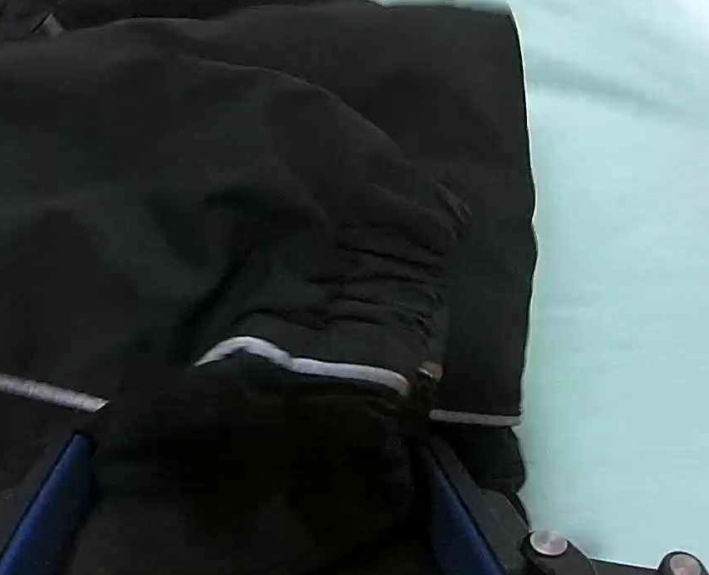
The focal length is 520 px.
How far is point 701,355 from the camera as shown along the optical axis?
0.14 m

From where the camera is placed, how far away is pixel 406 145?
5.34 inches

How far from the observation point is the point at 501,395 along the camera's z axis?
0.390 feet

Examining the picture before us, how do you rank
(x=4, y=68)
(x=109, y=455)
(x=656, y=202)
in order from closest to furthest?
(x=109, y=455) → (x=4, y=68) → (x=656, y=202)

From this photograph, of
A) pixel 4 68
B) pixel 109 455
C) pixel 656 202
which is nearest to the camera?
pixel 109 455

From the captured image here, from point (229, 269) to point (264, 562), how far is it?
64 mm

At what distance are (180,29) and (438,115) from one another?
0.262 ft

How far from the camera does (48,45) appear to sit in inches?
5.01

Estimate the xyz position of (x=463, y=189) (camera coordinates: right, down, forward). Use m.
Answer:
(0.029, -0.026, 0.133)

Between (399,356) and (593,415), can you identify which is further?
(593,415)

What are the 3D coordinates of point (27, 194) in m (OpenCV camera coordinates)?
(-0.083, -0.025, 0.113)

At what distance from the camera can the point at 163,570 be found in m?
0.09

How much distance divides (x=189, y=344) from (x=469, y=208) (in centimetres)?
7.6

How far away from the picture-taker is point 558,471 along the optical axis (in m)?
0.13

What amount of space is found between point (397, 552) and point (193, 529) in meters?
0.04

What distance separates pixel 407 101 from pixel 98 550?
13.5 centimetres

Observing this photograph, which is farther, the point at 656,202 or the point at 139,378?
the point at 656,202

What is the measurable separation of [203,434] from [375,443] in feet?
0.11

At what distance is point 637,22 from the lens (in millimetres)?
234

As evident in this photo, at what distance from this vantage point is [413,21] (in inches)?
5.90

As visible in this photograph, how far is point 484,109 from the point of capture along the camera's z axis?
0.471ft

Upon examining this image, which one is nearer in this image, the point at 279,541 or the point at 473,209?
the point at 279,541

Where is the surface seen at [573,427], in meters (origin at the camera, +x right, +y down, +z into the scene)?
(0.062, 0.037, 0.132)
